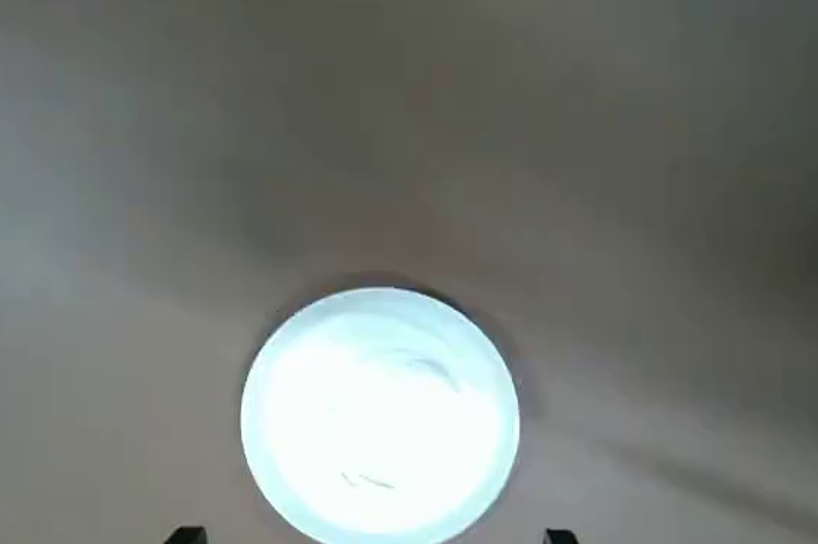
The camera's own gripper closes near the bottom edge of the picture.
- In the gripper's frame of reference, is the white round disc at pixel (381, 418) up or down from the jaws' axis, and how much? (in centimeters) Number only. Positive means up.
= -2.3
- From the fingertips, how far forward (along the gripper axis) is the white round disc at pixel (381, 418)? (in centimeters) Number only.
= 23.4
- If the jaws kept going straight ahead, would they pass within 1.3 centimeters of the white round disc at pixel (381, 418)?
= No
